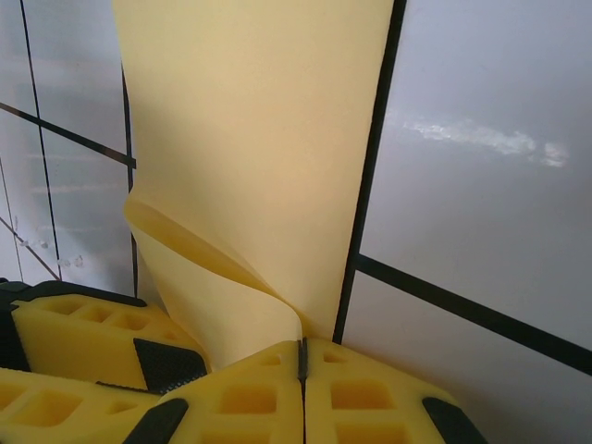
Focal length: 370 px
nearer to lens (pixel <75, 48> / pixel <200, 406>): Pixel <200, 406>
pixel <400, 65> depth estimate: 6.5 cm
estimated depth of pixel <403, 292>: 7.4 cm
